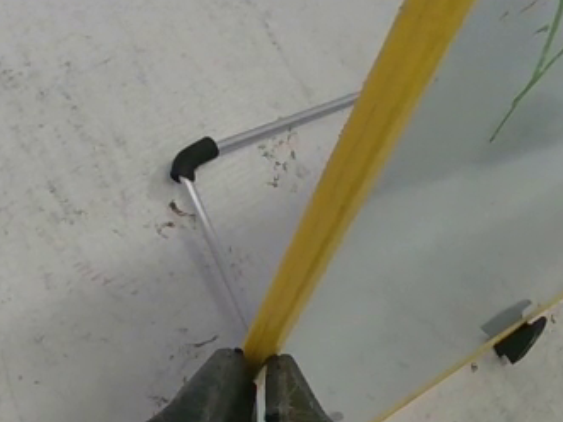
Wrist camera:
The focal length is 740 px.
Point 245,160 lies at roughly 14.2 inches from the camera.
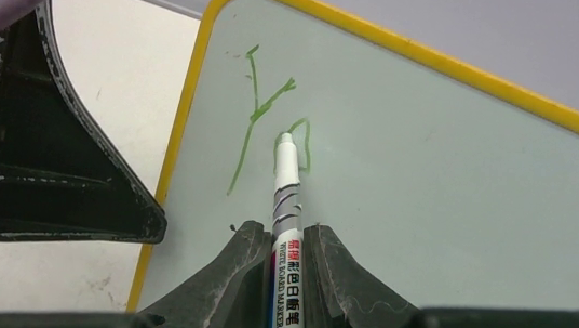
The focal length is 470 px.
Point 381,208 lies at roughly 7.4 inches from the camera.
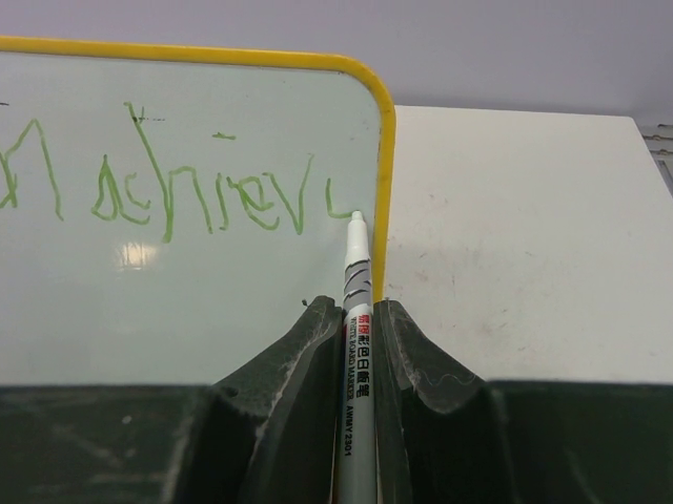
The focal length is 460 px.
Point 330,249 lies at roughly 7.6 inches from the camera.
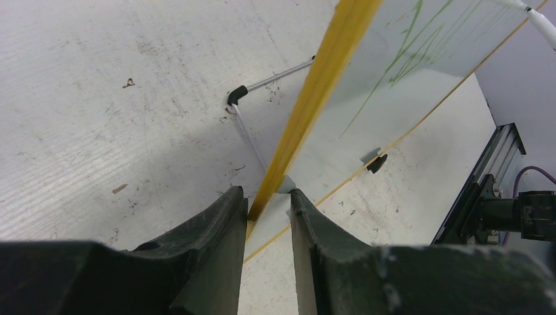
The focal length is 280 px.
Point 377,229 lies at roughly 16.1 inches from the camera.
